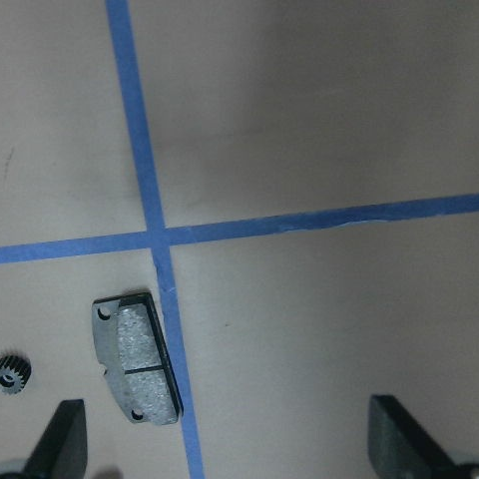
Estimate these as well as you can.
**Question:** How much farther forward along the approach axis is the small black gear than the fingertips?
**Answer:** 114 millimetres

**Question:** Give me the side offset to the small black gear, measured from the fingertips.
**Answer:** left 120 millimetres

